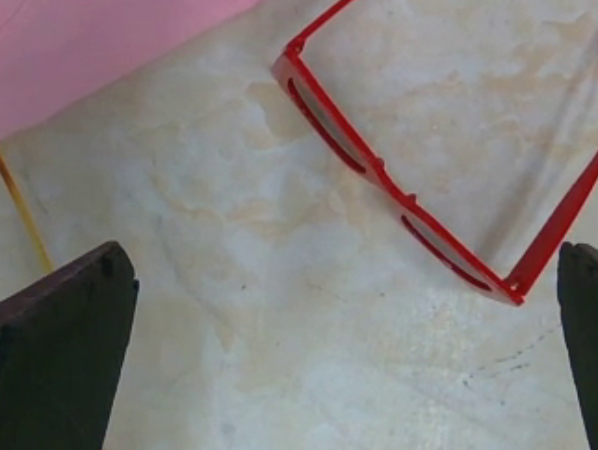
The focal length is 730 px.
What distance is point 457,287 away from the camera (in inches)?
13.31

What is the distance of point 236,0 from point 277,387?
0.17 m

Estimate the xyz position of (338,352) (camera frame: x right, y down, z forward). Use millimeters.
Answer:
(18, 56, 327)

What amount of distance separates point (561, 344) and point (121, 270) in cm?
26.4

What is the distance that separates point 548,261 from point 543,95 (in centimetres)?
8.6

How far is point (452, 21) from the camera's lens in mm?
337

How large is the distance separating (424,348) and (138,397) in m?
0.13

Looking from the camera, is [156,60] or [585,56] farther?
[585,56]

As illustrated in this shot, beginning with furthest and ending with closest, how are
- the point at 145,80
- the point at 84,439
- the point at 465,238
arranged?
the point at 465,238
the point at 145,80
the point at 84,439

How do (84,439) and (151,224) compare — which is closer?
(84,439)

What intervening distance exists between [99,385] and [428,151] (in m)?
0.23

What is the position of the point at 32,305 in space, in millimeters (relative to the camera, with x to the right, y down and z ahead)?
(-40, 12, 112)

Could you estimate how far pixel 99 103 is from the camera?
1.006 ft

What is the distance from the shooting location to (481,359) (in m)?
0.34

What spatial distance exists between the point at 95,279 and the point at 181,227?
18.4 centimetres

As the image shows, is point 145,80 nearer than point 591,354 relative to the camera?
No

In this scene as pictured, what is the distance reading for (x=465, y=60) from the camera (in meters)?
0.34

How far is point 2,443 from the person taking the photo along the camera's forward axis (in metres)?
0.10

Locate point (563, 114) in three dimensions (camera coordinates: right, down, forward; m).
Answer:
(0.131, -0.055, 0.348)

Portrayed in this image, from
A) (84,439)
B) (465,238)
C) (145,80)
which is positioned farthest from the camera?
(465,238)

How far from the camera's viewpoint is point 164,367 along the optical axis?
31.3 cm

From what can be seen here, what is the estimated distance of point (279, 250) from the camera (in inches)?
12.67

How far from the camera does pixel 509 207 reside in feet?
1.12
